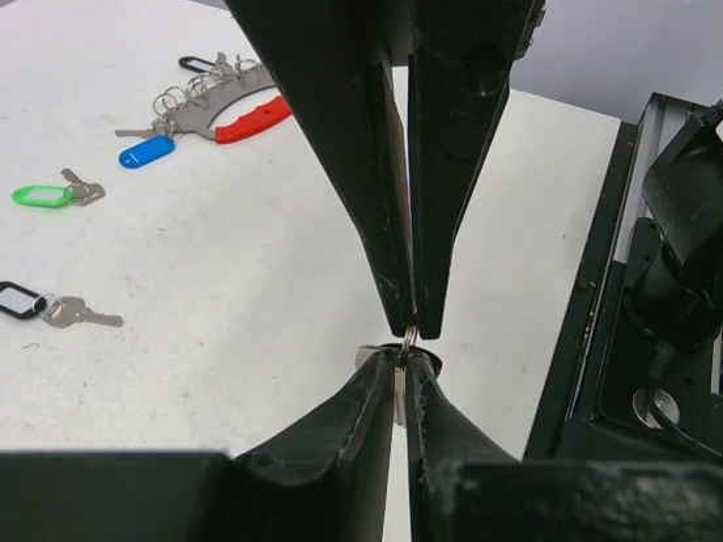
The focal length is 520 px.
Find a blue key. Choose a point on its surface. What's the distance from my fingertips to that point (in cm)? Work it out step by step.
Where the fingertips would meet: at (398, 366), depth ~ 14.9 cm
Blue key: at (148, 152), depth ~ 44.9 cm
Ahead = object depth - fingertip depth = 44.9 - 14.9 = 30.0 cm
Right of the fingertips ~ -23.0 cm
Down from the fingertips ~ -15.3 cm
Total distance = sqrt(ahead**2 + right**2 + down**2) = sqrt(30.0**2 + (-23.0)**2 + (-15.3)**2) = 40.8 cm
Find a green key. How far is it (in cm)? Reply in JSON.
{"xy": [46, 195], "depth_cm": 41.0}
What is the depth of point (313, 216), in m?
0.419
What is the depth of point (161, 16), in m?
0.598
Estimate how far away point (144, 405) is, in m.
0.315
